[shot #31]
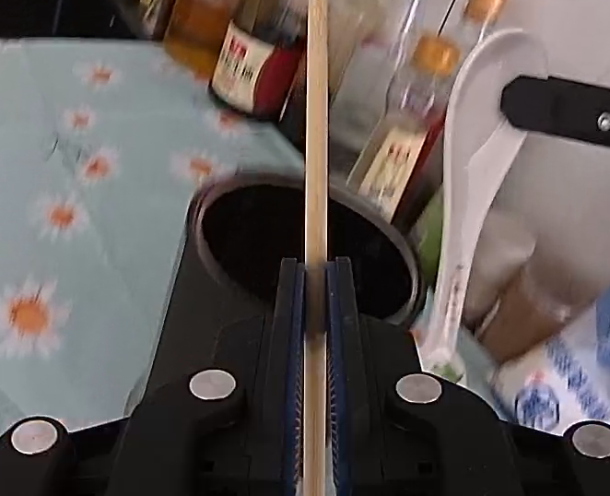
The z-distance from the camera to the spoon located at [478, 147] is 7.7 in.
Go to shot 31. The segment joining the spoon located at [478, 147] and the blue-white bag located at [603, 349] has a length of 10.9 in.
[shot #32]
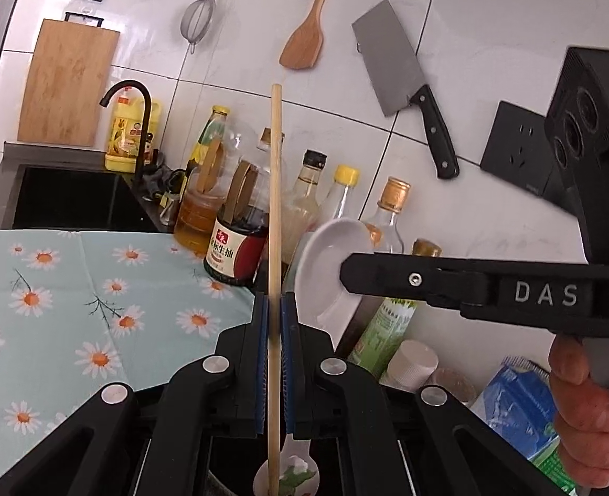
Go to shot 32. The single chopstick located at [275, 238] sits 5.5 in from the camera.
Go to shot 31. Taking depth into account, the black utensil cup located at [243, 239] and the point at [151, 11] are 22.9 in apart.
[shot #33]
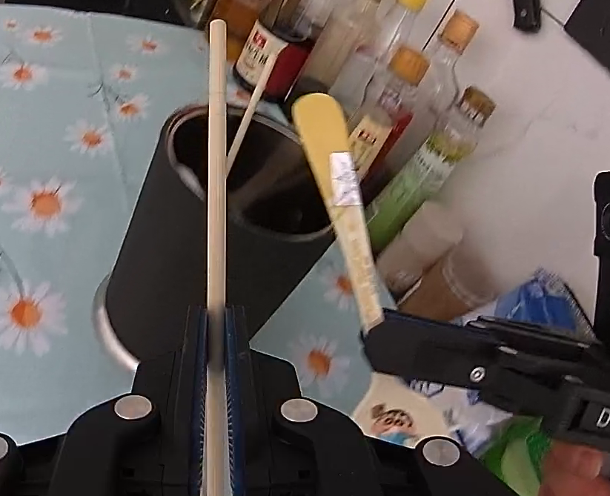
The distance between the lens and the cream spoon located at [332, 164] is 7.4 in.
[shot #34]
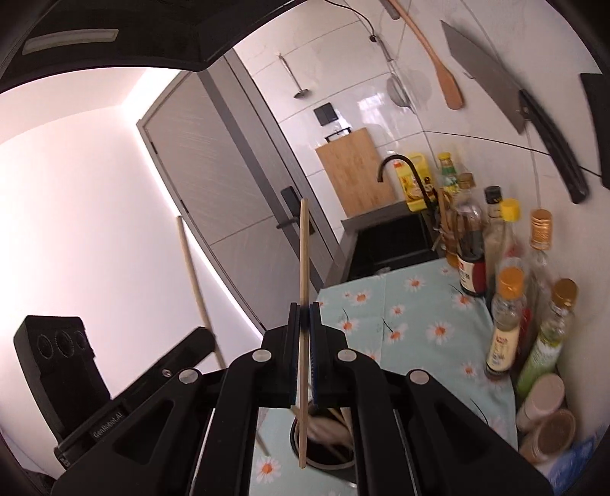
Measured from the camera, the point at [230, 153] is 46.0 in away.
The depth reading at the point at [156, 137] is 48.3 in.
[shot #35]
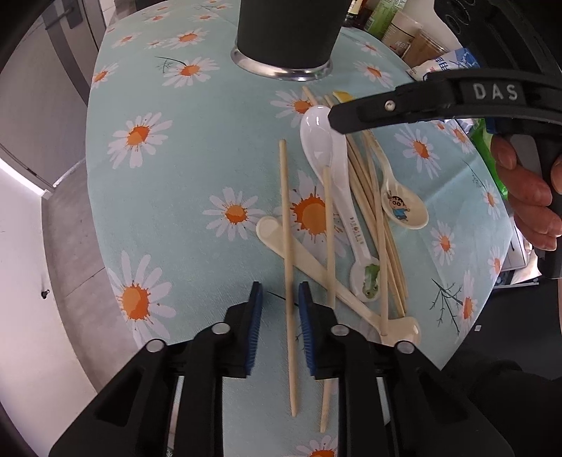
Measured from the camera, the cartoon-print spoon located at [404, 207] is 6.3 in away.
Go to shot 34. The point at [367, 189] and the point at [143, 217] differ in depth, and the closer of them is the point at [367, 189].
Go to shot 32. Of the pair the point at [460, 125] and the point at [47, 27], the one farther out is the point at [47, 27].
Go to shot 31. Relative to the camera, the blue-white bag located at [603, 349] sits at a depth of 15.2 in.
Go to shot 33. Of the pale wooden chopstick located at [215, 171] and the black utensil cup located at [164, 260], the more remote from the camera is the black utensil cup.
